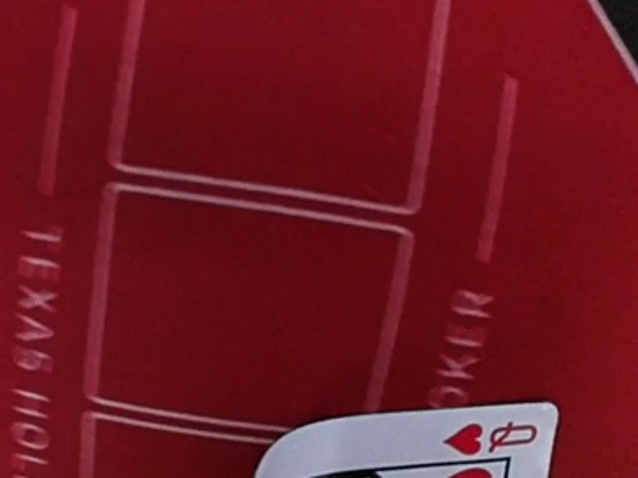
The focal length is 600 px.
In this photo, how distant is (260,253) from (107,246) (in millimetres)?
23

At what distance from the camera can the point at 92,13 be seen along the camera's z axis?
8.1 cm

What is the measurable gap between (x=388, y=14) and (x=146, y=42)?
36 millimetres

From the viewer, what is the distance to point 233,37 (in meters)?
0.083

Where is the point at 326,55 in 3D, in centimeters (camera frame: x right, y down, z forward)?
(0.1, -2.7, 8.5)

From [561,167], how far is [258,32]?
0.168 feet

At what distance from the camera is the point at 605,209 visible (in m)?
0.092

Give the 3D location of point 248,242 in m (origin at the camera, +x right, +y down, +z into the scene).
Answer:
(-0.010, 0.001, 0.087)

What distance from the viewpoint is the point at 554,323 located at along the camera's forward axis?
9.4 centimetres

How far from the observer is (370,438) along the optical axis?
0.094 meters

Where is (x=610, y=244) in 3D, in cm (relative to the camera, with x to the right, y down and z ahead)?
(4.9, 0.0, 9.3)

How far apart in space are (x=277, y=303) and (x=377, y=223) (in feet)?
0.063

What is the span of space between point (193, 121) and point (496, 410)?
0.067m

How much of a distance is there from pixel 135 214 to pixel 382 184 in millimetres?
37

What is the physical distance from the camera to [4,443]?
8.9 cm

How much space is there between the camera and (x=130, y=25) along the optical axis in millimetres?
81

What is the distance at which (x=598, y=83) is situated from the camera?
89 millimetres

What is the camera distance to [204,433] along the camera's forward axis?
91mm
